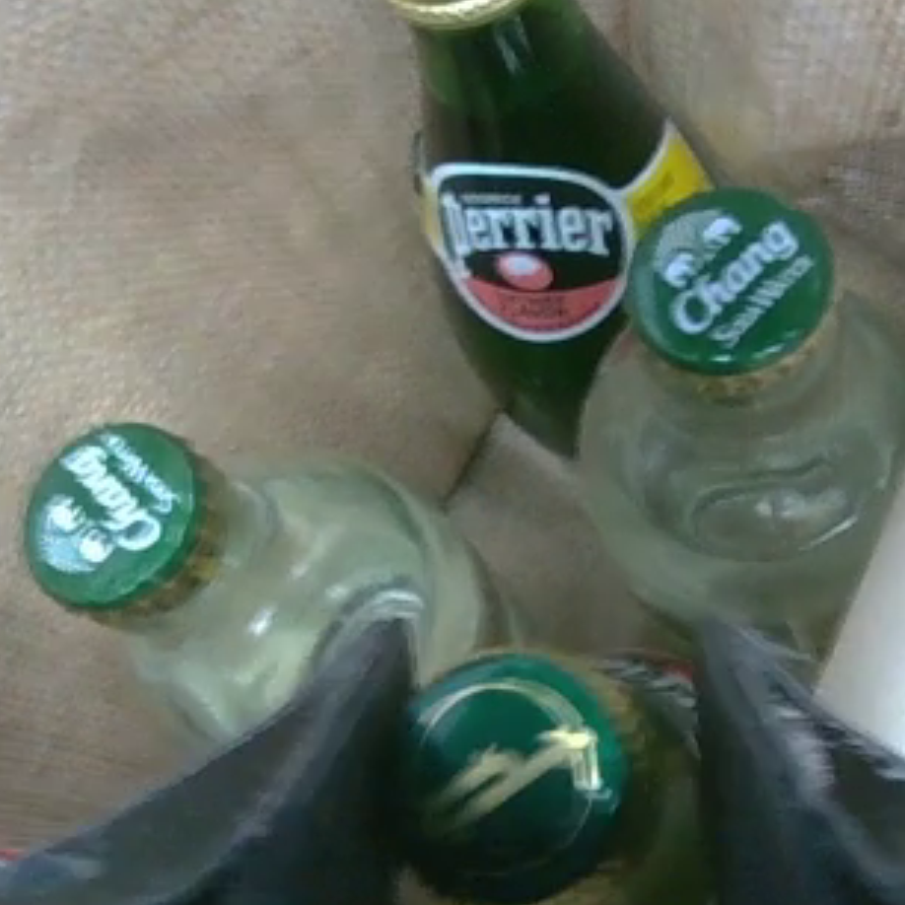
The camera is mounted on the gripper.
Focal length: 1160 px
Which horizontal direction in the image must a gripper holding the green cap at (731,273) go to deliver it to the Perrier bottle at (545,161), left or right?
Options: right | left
left
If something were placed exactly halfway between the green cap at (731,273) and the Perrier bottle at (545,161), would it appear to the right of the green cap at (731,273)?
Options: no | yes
no
